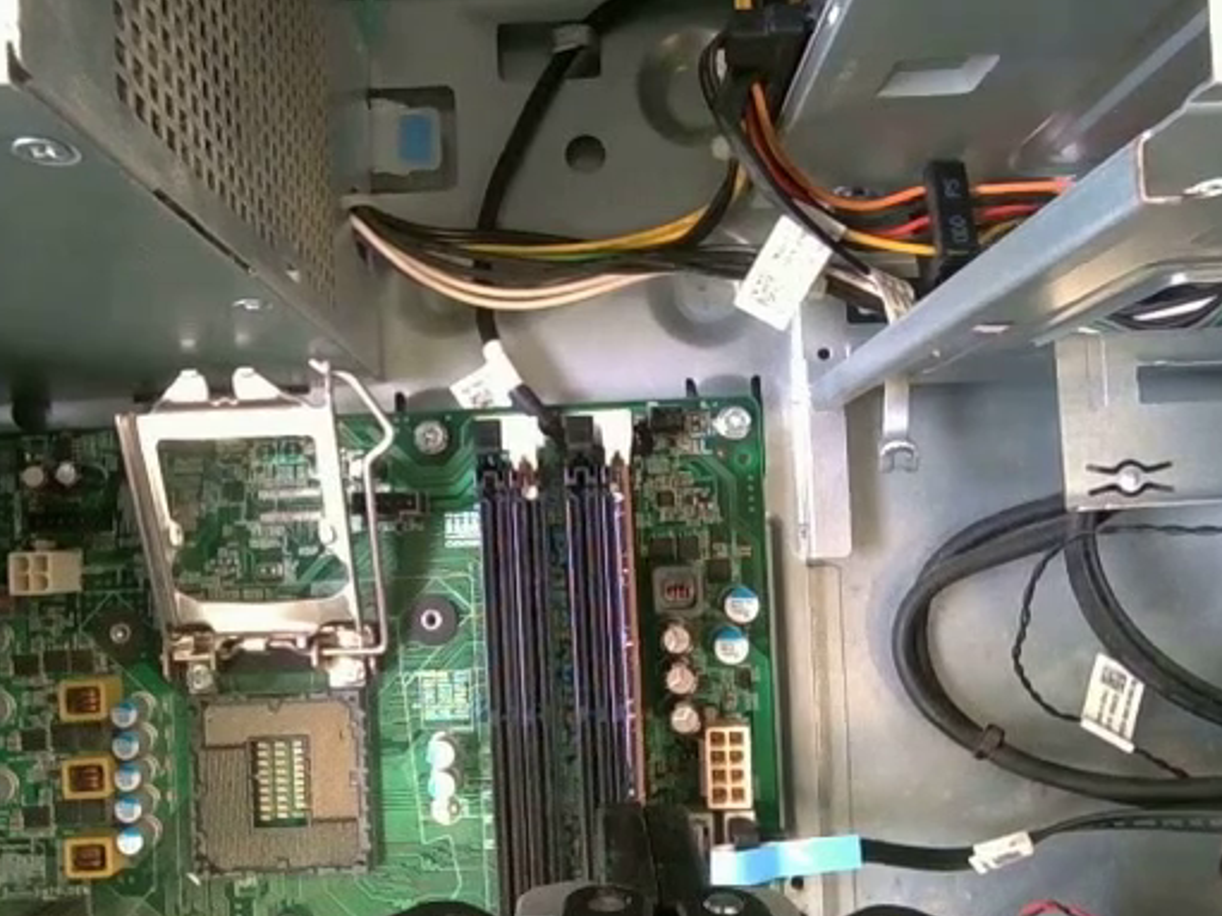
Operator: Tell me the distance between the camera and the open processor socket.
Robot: It's 223 millimeters away.
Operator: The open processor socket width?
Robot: It's about 39 millimeters across.
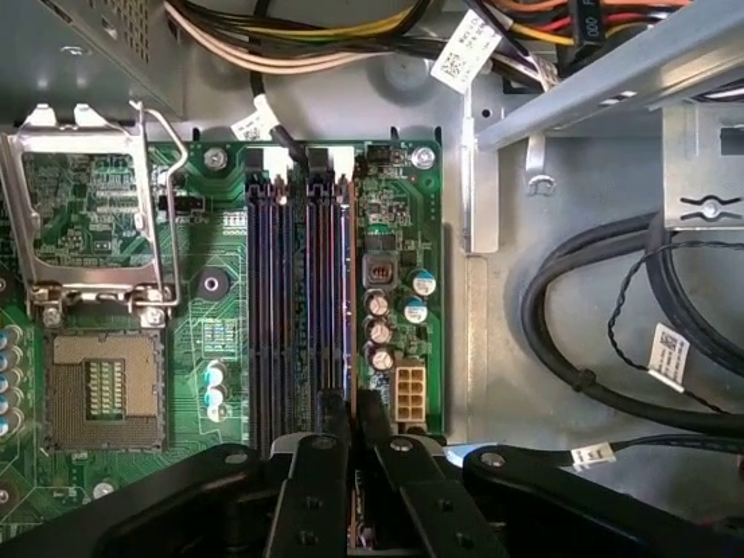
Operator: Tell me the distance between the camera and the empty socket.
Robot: It's 184 millimeters away.
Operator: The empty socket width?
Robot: It's about 40 millimeters across.
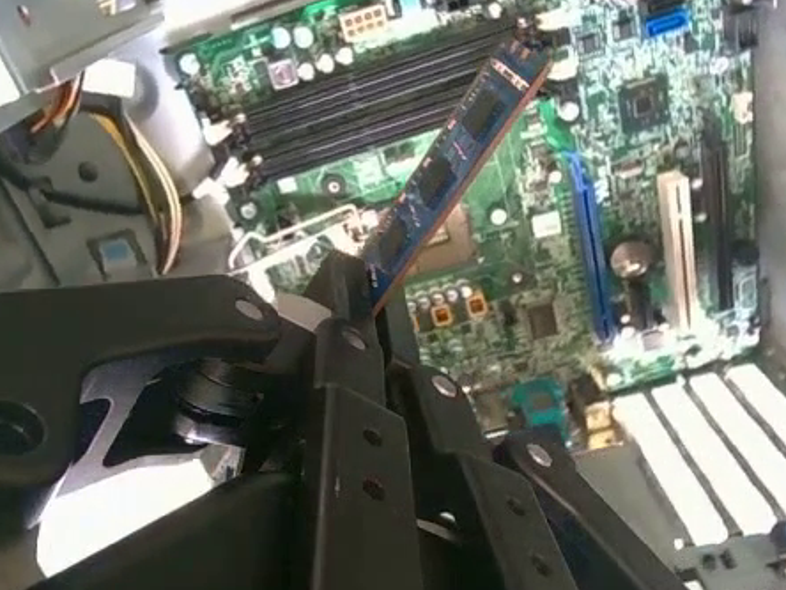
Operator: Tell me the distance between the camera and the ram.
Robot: It's 138 millimeters away.
